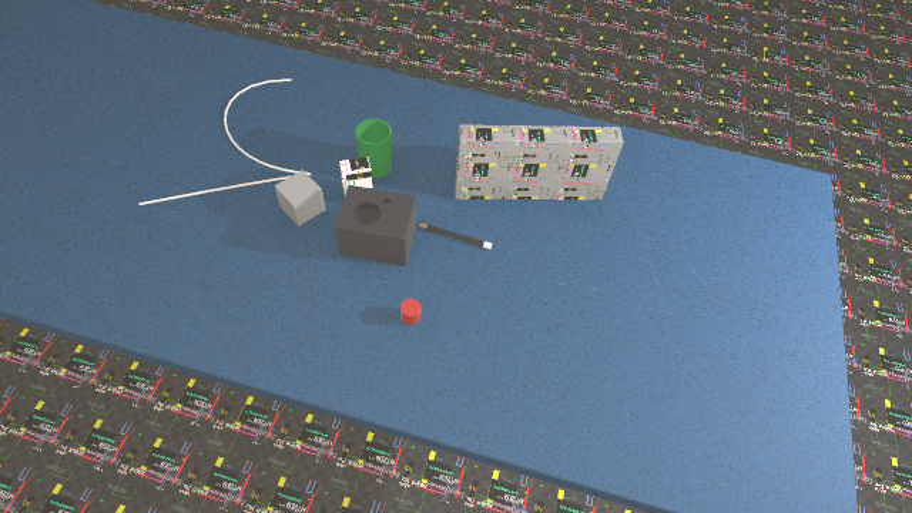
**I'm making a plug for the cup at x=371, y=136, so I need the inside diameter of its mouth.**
50 mm

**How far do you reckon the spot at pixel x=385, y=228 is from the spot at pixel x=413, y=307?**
120 mm

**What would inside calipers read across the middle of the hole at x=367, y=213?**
40 mm

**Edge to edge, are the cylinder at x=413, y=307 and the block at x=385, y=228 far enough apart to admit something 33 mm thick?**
Yes

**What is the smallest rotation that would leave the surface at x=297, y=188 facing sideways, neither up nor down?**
90 deg

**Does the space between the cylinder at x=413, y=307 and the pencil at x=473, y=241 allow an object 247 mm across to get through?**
No

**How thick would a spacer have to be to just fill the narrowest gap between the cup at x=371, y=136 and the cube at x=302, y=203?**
92 mm

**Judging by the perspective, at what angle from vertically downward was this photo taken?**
34 deg

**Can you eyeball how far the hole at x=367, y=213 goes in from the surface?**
12 mm

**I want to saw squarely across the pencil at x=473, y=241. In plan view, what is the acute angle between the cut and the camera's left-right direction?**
76 deg

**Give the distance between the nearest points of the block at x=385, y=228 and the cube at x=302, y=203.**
45 mm

